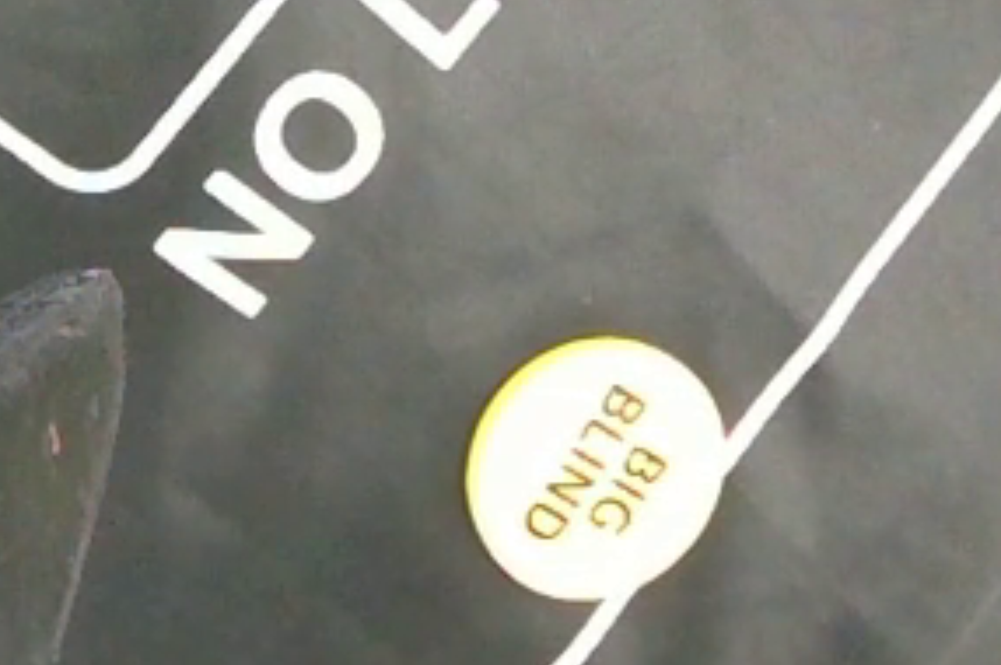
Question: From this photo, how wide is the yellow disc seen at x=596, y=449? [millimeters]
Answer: 51 millimeters

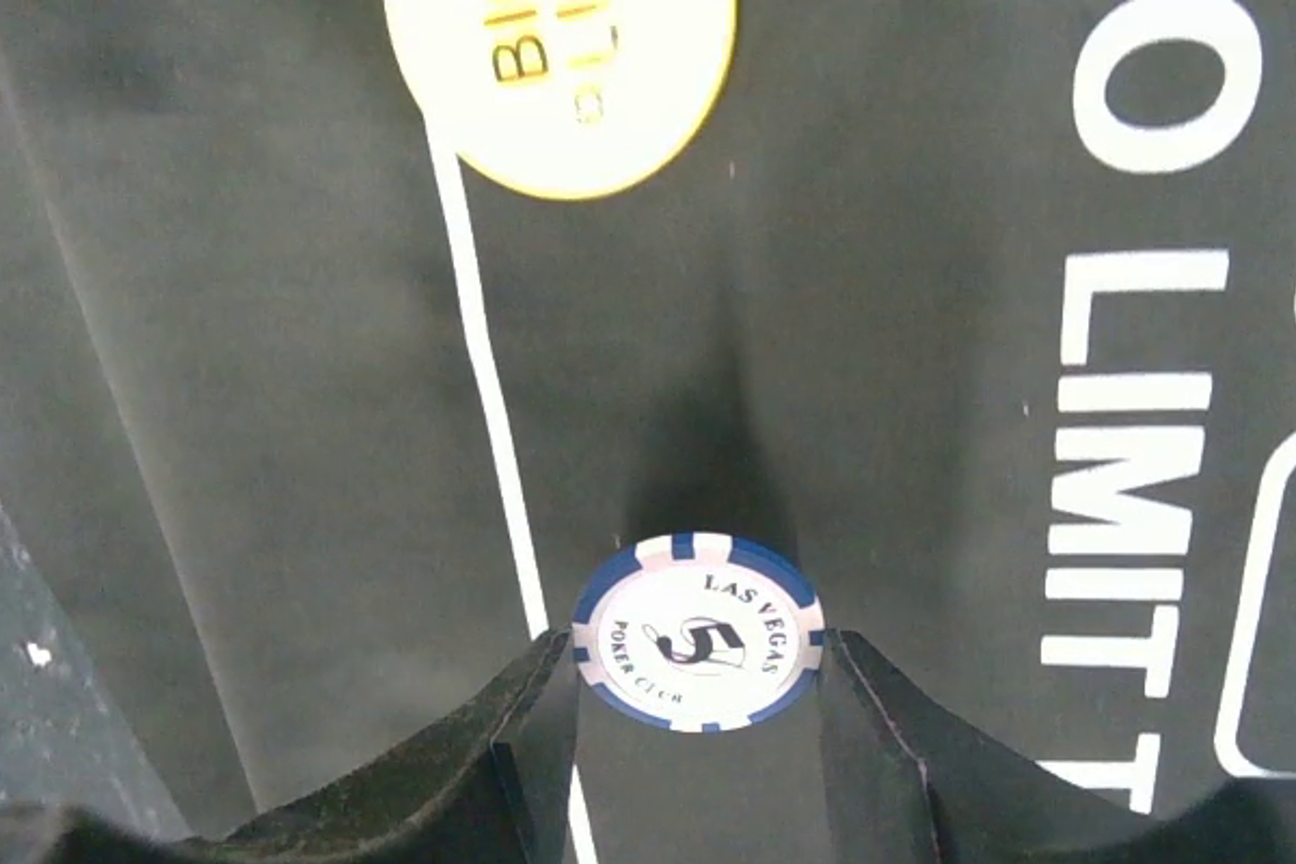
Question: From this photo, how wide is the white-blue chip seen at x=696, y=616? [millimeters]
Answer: 39 millimeters

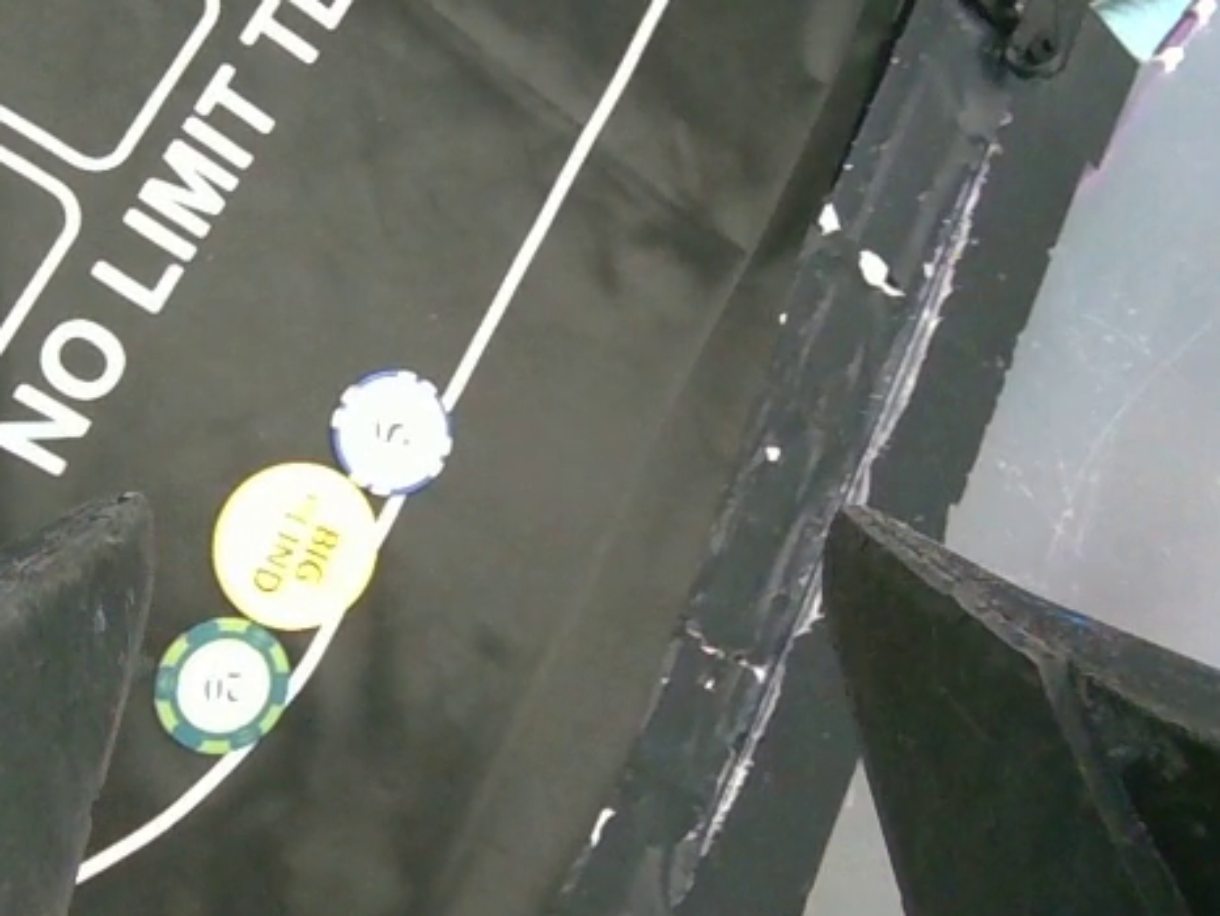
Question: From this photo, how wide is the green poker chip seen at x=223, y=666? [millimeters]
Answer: 38 millimeters

